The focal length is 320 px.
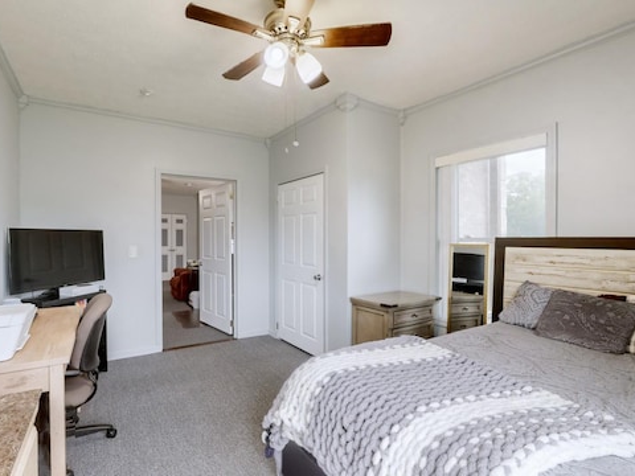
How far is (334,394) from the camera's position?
1.36 m

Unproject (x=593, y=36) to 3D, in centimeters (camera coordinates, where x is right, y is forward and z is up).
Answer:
(180, 240, 134)

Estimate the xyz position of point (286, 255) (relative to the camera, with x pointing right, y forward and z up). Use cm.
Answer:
(-42, 407, -23)

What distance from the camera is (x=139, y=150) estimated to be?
340 centimetres

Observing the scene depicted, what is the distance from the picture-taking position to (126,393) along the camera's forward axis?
2559mm

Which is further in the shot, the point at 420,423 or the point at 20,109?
the point at 20,109

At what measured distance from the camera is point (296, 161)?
3841 millimetres

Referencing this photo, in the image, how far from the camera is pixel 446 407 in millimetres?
1185

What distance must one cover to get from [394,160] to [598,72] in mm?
1589

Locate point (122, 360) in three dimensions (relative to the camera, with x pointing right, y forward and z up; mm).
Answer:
(-2100, 3233, -1312)

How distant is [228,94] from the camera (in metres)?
2.99

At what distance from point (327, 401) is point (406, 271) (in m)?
2.40

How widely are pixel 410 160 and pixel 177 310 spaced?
4519mm

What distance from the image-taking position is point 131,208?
336 centimetres

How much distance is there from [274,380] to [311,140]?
2506 millimetres

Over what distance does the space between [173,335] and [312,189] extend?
2664 millimetres

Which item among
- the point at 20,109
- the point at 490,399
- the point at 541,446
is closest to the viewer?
the point at 541,446

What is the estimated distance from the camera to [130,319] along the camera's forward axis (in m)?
3.34

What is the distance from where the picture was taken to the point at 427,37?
231cm

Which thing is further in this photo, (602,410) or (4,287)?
(4,287)

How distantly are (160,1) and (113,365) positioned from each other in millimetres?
3216

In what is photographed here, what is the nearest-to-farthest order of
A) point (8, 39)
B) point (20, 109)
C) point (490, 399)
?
point (490, 399) < point (8, 39) < point (20, 109)

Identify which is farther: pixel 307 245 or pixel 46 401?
pixel 307 245
